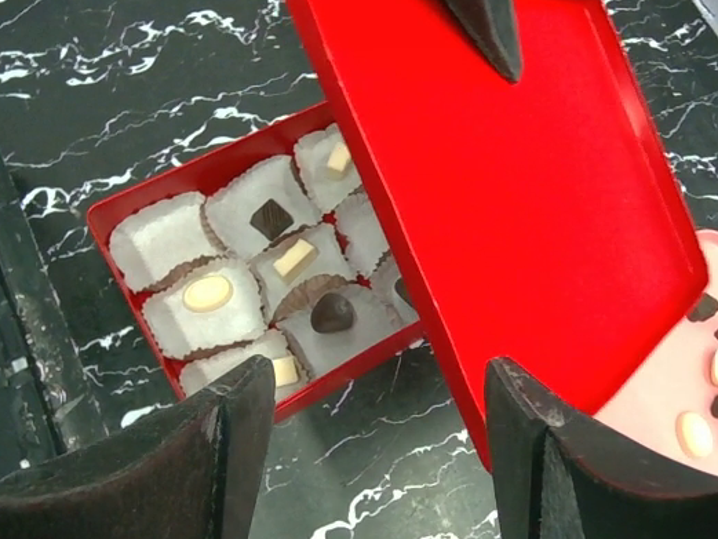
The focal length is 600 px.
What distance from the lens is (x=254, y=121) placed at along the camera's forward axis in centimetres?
55.4

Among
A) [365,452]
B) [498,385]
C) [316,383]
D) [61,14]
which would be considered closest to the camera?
[498,385]

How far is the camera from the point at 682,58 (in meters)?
0.612

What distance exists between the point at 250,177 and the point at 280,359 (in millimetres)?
159

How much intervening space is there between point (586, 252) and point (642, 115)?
13.0cm

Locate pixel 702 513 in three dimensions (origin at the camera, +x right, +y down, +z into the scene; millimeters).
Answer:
(26, 18, 42)

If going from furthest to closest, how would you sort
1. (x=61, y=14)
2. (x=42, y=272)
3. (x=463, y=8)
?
(x=61, y=14), (x=42, y=272), (x=463, y=8)

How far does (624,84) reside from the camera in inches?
14.15

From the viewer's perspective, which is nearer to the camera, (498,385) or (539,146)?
(498,385)

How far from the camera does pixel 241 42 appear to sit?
22.89 inches

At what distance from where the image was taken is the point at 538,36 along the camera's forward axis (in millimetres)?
314

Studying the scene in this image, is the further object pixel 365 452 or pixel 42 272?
pixel 42 272

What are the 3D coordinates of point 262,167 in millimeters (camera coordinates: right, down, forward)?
(-80, -86, 520)

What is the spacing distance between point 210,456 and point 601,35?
1.186 feet

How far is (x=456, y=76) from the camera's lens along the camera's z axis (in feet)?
0.840

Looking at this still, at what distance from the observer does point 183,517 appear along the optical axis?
0.087 meters

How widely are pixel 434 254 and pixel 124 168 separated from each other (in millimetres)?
395

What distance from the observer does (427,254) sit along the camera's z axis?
0.708 ft

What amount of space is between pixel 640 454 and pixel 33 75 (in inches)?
23.98

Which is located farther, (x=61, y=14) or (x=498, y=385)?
(x=61, y=14)

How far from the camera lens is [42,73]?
55.7 centimetres

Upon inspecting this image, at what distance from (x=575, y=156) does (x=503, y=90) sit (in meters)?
0.058

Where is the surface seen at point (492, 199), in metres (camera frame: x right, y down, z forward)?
(0.057, -0.029, 0.249)
